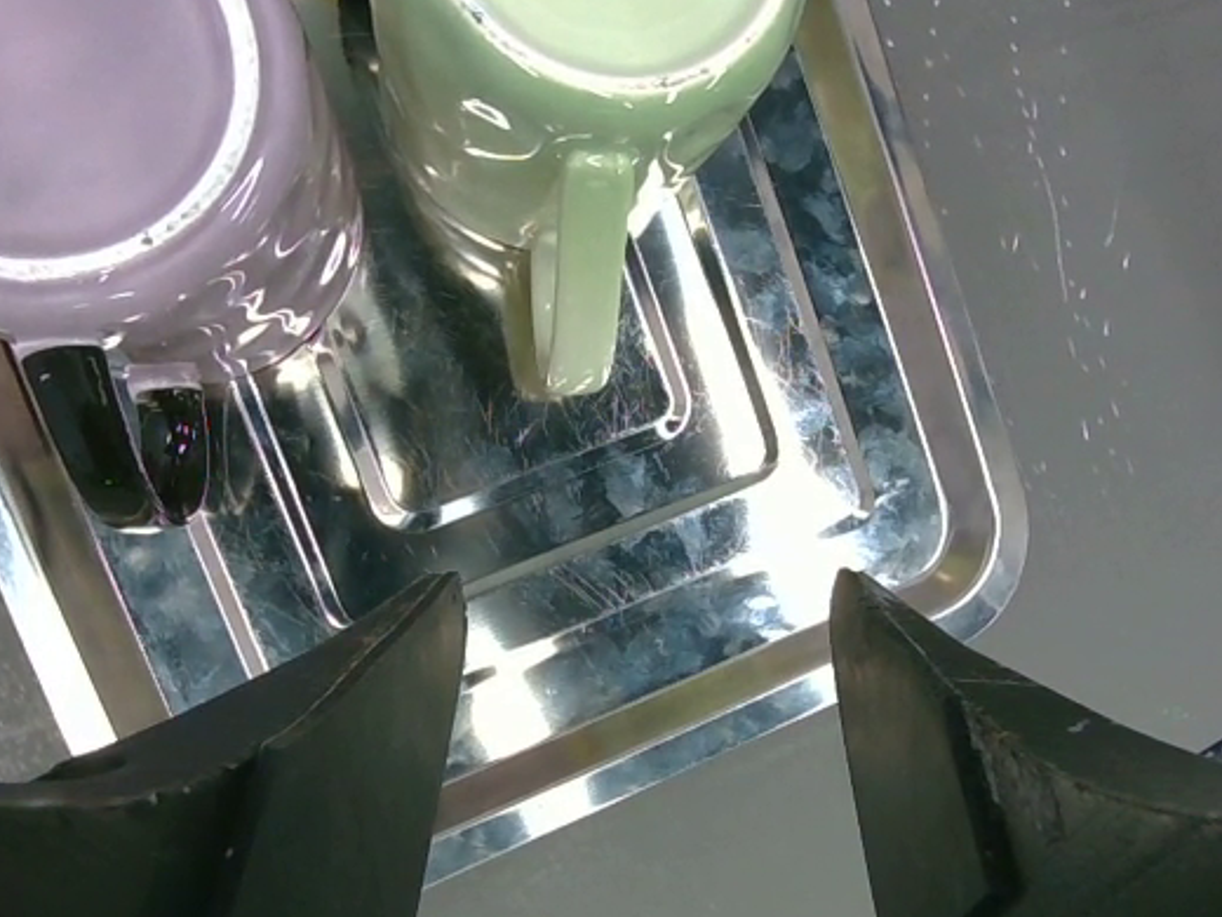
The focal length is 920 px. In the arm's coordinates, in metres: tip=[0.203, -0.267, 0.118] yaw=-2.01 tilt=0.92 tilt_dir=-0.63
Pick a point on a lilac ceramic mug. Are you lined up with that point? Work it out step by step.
Lilac ceramic mug: pixel (116, 184)
Where the gripper would land if lowered vertically: (555, 558)
Offset right in the image ~ -0.083 m
Offset up in the image ~ 0.067 m
Image right, in the arm's axes = (cos(yaw), sin(yaw)) = (cos(-2.01), sin(-2.01)) = (-0.425, -0.905)
Image up, in the arm's axes = (-sin(yaw), cos(yaw)) = (0.905, -0.425)
Move = offset right * image right + offset up * image up = -0.083 * (-0.425, -0.905) + 0.067 * (0.905, -0.425) = (0.096, 0.047) m
Target = tip + move = (0.203, -0.267) + (0.096, 0.047) = (0.299, -0.220) m
Length of the move = sqrt(0.096**2 + 0.047**2) = 0.107 m
Lined up (within 0.02 m)? 0.107 >= 0.02, so no
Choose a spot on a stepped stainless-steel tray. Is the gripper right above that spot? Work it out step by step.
Stepped stainless-steel tray: pixel (649, 534)
Where the gripper would land if lowered vertically: (555, 558)
Offset right in the image ~ 0.026 m
Offset up in the image ~ 0.007 m
Image right, in the arm's axes = (cos(yaw), sin(yaw)) = (cos(-2.01), sin(-2.01)) = (-0.425, -0.905)
Image up, in the arm's axes = (-sin(yaw), cos(yaw)) = (0.905, -0.425)
Move = offset right * image right + offset up * image up = 0.026 * (-0.425, -0.905) + 0.007 * (0.905, -0.425) = (-0.005, -0.027) m
Target = tip + move = (0.203, -0.267) + (-0.005, -0.027) = (0.198, -0.294) m
Length of the move = sqrt((-0.005)**2 + (-0.027)**2) = 0.027 m
Lined up (within 0.02 m)? 0.027 >= 0.02, so no
